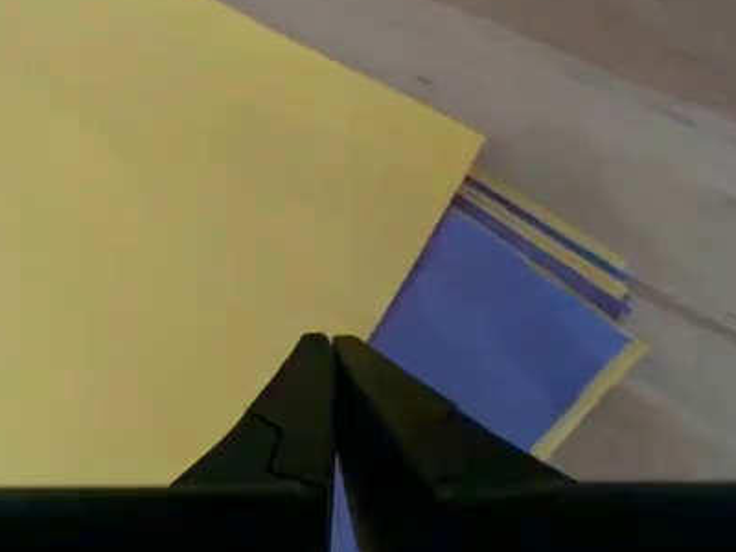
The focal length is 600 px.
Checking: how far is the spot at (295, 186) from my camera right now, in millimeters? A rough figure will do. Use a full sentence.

The camera sees the spot at (295, 186) at a depth of 147mm.

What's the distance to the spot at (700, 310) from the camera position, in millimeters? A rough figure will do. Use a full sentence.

Seen from the camera, the spot at (700, 310) lies at a depth of 136mm.

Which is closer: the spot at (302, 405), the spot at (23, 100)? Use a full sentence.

From the camera's viewpoint, the closer of the spot at (302, 405) and the spot at (23, 100) is the spot at (302, 405).

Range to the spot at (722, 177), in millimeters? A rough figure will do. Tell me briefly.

The spot at (722, 177) appears at a camera distance of 136mm.

